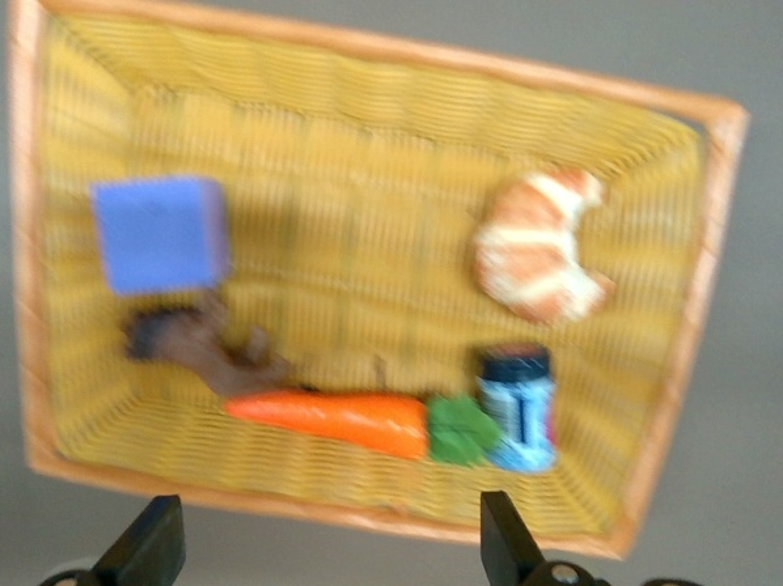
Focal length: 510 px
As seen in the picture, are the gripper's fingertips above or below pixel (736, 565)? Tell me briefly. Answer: The gripper's fingertips appear above pixel (736, 565) in the picture.
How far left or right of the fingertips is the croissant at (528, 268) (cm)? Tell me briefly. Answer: That's 11.0 cm to the right.
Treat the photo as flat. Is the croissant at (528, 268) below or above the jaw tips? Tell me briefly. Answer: The croissant at (528, 268) appears above the jaw tips in the photo.
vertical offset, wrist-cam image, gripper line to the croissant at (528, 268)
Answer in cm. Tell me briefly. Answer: A correction of 7.1 cm up.
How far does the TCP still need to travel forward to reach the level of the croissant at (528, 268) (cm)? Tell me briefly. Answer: About 15.1 cm.
